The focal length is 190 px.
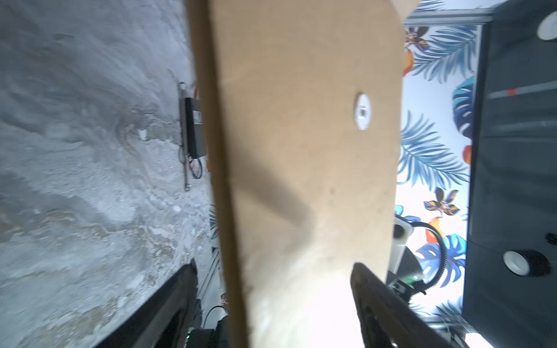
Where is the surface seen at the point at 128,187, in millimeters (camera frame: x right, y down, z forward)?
(-217, 32, 290)

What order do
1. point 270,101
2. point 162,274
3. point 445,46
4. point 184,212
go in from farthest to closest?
1. point 445,46
2. point 184,212
3. point 162,274
4. point 270,101

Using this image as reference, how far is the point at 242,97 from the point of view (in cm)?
7.2

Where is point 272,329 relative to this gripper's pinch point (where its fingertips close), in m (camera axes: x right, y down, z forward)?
(-0.001, 0.023, -0.003)

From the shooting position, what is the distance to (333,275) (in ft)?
0.45

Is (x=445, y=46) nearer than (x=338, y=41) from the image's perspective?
No

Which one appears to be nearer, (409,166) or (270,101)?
(270,101)

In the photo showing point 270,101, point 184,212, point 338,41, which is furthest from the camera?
point 184,212

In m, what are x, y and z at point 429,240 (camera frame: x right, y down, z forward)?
(0.573, 0.263, 0.719)

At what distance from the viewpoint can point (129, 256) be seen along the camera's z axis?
0.947 ft

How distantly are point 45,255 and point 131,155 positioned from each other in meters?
0.15

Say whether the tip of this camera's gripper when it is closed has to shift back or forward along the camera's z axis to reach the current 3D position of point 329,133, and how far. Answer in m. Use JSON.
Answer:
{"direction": "forward", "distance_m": 0.026}

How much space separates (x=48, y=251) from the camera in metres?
0.18

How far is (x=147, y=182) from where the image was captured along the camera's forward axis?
13.15 inches

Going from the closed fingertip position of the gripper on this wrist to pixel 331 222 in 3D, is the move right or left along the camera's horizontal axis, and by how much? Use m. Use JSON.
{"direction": "right", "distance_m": 0.038}

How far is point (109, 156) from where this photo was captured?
256 mm

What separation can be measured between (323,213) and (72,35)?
31.1 cm

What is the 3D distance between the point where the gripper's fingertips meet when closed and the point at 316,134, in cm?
7.2

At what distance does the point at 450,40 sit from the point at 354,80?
819 millimetres

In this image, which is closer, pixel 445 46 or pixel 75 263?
pixel 75 263

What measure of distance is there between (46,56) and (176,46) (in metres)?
0.31

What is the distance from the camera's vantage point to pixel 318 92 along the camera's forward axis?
110 millimetres

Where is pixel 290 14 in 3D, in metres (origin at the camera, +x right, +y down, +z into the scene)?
(0.007, -0.064, 0.089)

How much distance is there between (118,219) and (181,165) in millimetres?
204

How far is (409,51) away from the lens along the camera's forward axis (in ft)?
2.17

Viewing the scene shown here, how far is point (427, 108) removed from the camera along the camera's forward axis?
679 mm
